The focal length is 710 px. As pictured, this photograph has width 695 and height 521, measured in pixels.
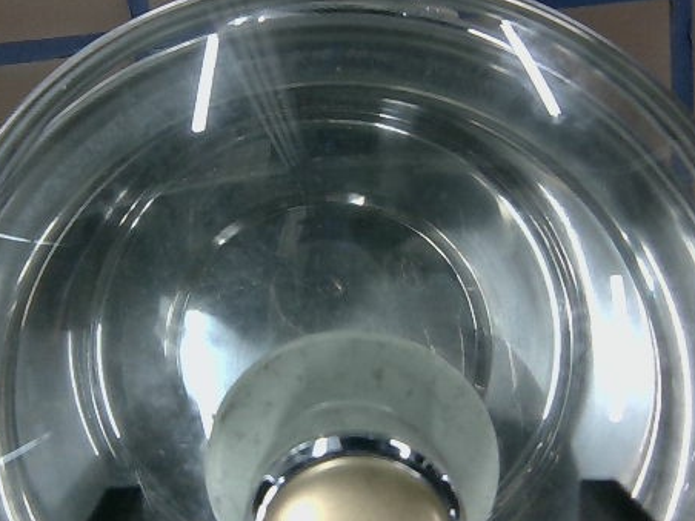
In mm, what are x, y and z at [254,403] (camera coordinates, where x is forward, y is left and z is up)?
(165, 22, -33)

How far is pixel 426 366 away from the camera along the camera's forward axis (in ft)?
0.540

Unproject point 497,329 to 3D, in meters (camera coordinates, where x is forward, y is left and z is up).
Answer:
(0.293, -0.061, -0.028)

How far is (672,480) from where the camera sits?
22.4 centimetres

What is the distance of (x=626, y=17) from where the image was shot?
1.044 ft

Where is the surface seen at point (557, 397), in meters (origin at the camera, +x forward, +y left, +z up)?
(0.283, -0.081, -0.053)

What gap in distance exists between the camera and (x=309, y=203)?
28.1cm

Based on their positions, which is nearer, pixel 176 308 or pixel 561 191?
pixel 561 191

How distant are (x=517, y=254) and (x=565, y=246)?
24 mm

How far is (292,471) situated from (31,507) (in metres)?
0.124

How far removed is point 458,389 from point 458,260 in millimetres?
127

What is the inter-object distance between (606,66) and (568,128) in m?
0.020

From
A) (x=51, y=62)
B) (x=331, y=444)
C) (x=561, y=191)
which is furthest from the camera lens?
(x=51, y=62)

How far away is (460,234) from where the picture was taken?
0.282 meters

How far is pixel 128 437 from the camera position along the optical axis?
27.6 cm

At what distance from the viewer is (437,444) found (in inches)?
6.19

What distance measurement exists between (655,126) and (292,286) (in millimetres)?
151

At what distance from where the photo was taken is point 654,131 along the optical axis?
0.198 m

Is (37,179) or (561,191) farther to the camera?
(561,191)

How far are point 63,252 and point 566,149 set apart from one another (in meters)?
0.156

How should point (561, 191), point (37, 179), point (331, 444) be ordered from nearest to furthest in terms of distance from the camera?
point (331, 444) → point (37, 179) → point (561, 191)

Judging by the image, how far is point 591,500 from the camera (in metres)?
0.141

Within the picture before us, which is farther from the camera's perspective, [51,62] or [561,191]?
[51,62]
